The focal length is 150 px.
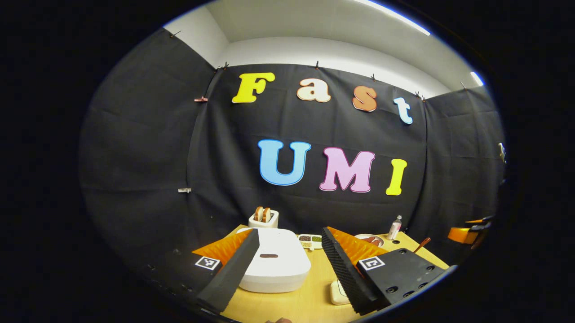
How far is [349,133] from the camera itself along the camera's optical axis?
2.791 feet

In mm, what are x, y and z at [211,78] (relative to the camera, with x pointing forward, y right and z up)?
(881, -662, 834)

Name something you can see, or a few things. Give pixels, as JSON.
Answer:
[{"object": "pale wooden counter", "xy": [309, 296]}, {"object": "closed white boxy rice cooker", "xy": [275, 265]}]

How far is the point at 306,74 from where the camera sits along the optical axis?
2.976 ft

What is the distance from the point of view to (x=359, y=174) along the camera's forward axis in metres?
0.845

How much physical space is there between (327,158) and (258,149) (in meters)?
0.440

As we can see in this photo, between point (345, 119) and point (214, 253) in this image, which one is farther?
point (345, 119)

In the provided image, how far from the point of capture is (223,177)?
86.6cm

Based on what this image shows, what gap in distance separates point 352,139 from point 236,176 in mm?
791

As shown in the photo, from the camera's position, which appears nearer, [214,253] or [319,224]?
[214,253]

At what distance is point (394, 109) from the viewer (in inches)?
32.38

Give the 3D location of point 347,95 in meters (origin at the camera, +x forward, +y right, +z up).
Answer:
(0.863, 0.422, 0.569)

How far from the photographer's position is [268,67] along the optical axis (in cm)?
93.7

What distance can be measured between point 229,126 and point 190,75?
0.586 metres

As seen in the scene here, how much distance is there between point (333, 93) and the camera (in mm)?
870

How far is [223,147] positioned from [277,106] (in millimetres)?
476

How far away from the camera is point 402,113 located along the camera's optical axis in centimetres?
80.7

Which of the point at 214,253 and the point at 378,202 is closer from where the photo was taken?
the point at 214,253
